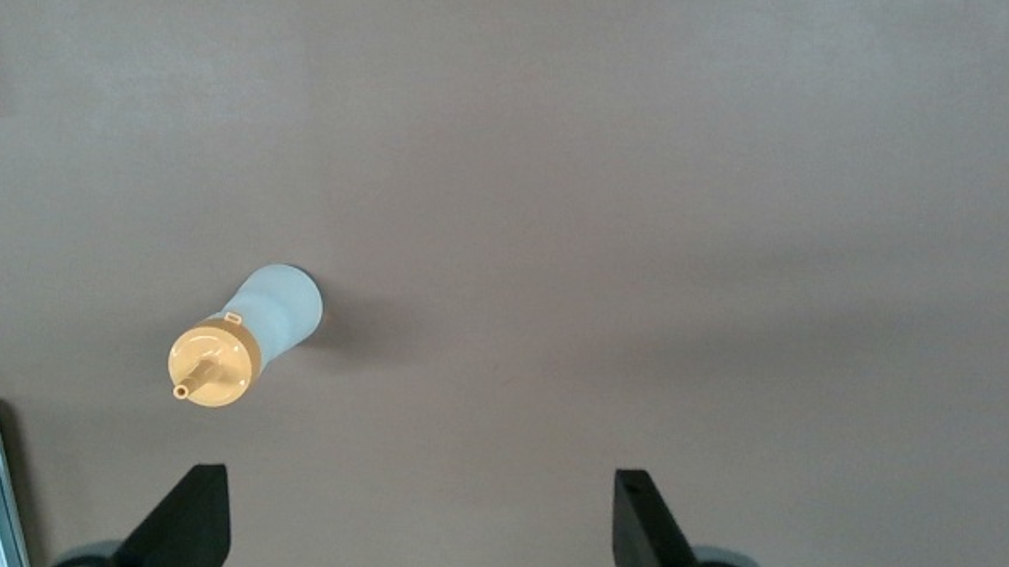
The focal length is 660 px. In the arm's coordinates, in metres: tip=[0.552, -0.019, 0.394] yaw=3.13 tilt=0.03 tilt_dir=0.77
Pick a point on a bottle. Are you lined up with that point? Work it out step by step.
Bottle: pixel (214, 364)
Spot straight below the gripper: (460, 252)
Error right in the image ≈ -0.149 m
Error up in the image ≈ -0.045 m
Image right, in the arm's axes = (cos(yaw), sin(yaw)) = (cos(3.13), sin(3.13)) = (-1.000, 0.012)
Image up, in the arm's axes = (-sin(yaw), cos(yaw)) = (-0.012, -1.000)
Move = error right × image right + error up × image up = -0.149 × (-1.000, 0.012) + (-0.045) × (-0.012, -1.000) = (0.150, 0.043) m
Target = tip + move = (0.552, -0.019) + (0.150, 0.043) = (0.702, 0.024) m
Distance to move = √(0.150² + 0.043²) = 0.156 m
Lined up (within 0.02 m)? 0.156 ≥ 0.02, so no
